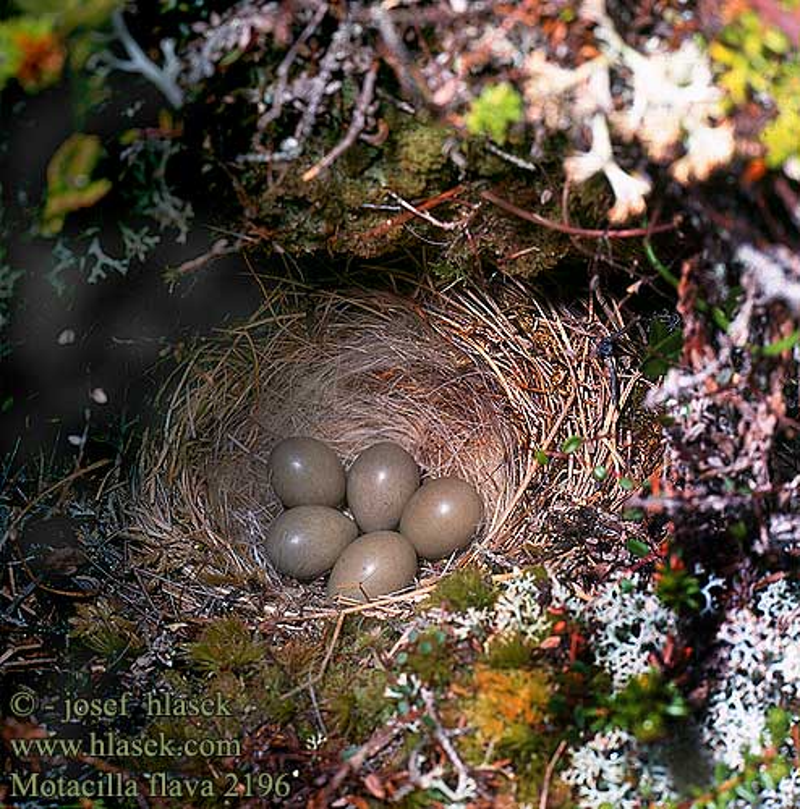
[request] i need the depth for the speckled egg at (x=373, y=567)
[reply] 0.285 m.
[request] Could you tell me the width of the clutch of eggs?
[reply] 0.041 m.
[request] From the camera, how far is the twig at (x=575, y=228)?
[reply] 0.230 m.
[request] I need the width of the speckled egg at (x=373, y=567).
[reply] 0.013 m.
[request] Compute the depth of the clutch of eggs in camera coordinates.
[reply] 0.302 m.
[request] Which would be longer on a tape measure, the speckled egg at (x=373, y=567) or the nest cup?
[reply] The nest cup.
